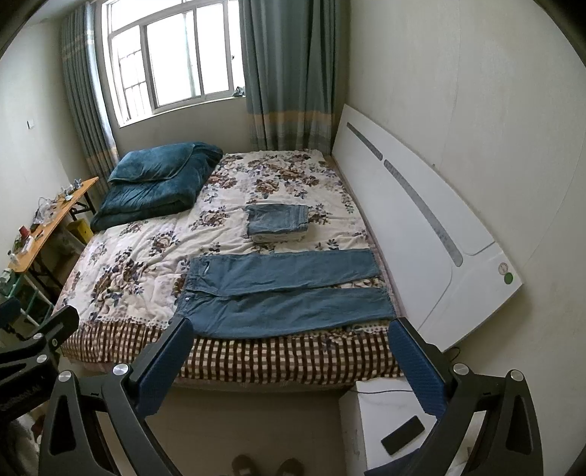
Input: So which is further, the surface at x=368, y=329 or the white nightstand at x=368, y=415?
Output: The surface at x=368, y=329.
